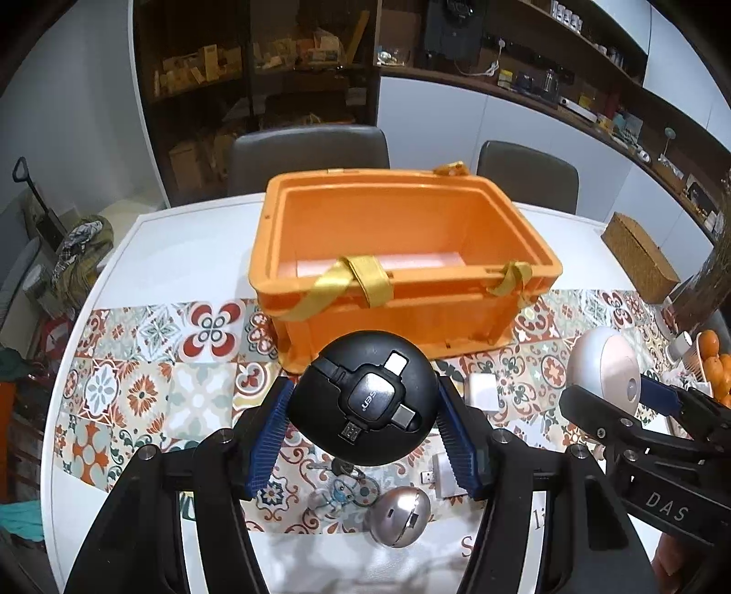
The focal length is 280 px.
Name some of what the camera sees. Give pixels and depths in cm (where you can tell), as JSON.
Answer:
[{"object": "silver egg-shaped gadget", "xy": [398, 516], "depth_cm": 19.7}, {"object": "white square block", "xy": [484, 390], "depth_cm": 28.3}, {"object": "small white USB plug", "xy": [441, 474], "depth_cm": 23.2}, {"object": "round black cable-adapter puck", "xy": [362, 402]}, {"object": "table", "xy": [182, 246], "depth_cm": 44.0}, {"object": "open orange plastic crate", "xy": [406, 293], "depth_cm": 22.2}]

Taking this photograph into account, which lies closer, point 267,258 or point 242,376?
point 267,258

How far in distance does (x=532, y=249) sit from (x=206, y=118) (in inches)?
58.92

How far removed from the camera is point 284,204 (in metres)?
0.296

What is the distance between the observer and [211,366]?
12.01 inches

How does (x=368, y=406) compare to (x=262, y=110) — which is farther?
(x=262, y=110)

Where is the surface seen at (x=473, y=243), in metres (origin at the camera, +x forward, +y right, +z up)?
(0.382, 0.162, 0.099)

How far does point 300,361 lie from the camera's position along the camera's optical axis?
0.300 meters

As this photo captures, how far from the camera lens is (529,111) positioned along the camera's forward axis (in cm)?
74.2

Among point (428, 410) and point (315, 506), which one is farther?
point (315, 506)

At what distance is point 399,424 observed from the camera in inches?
3.72

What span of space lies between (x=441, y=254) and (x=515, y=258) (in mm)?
149

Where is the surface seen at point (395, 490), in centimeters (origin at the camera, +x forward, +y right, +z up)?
(21.9, 3.1, -16.5)

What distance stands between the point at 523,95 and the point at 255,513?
1.564 m

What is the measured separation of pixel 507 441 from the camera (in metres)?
0.070

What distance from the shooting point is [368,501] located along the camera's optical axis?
228mm

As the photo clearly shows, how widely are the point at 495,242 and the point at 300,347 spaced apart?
27.1cm

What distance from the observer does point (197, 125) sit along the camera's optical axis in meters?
0.869
